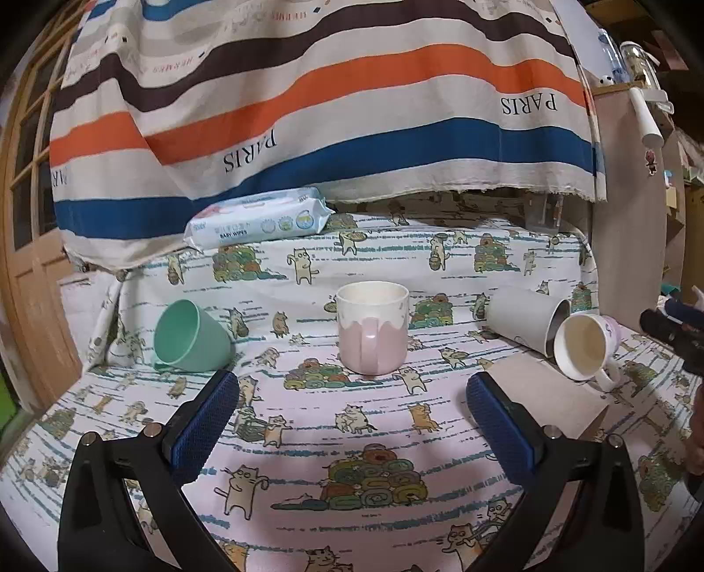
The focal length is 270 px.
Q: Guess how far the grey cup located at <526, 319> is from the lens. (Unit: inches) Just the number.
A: 11.6
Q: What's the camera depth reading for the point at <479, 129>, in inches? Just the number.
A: 12.2
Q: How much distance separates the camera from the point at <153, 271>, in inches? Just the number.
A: 13.1
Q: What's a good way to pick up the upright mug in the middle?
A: Grip it gently by its handle.
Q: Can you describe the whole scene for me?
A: Several cups and mugs sit on a surface covered with a cat-patterned cloth, one standing upright and others lying on their sides. A pack of baby wipes rests behind them, below a hanging striped fabric. Two dark gripper fingers with blue pads reach in from the bottom of the view.
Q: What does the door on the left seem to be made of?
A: It seems to be made of wood, with panes set into its upper part.
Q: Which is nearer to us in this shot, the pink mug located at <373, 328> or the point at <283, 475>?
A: point at <283, 475>
